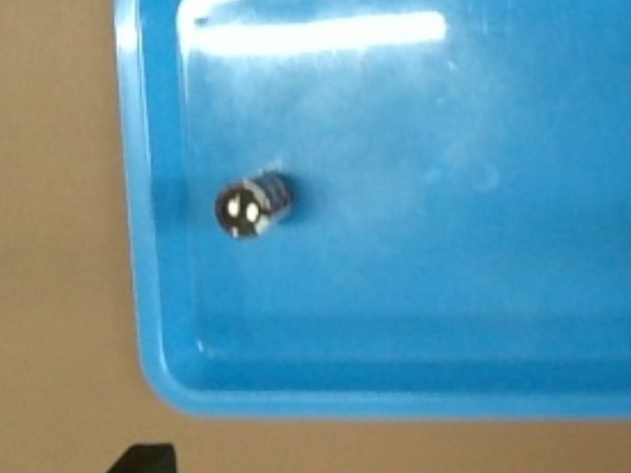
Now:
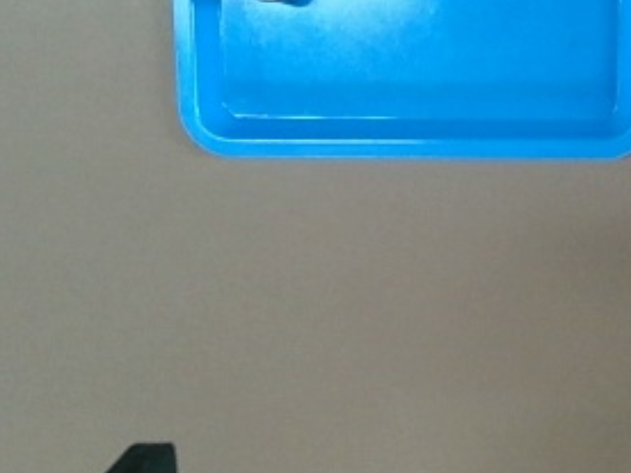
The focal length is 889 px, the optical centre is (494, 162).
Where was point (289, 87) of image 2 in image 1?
[276, 323]
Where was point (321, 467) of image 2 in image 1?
out of view
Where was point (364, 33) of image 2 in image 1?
[367, 257]
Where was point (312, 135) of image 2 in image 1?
[304, 387]
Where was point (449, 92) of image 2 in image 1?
[473, 327]
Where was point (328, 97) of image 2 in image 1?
[324, 334]
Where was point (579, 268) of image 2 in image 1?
out of view
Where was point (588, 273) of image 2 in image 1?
out of view
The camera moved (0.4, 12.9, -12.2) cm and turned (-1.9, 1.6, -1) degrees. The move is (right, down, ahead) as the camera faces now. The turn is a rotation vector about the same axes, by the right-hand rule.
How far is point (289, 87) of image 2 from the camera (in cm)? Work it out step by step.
In image 1: (276, 323)
Lens distortion: small
Without the rotation = (276, 323) rotated by (1.9, -1.6, 1) degrees = (248, 290)
Shift in y = 290 − 87 = 203 px
Pixels from centre = 290 − 162 = 128 px
Depth = (focal length × move down − pixels from centre × move ahead) / shift = (889 × 12.9 − 128 × (-12.2)) / 203 = (11468.1 − (-1561.6)) / 203 = 13029.7 / 203 = 64.2 cm
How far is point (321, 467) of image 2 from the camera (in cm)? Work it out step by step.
In image 1: out of view, so can't triangulate
Depth ≈ 68.9 cm
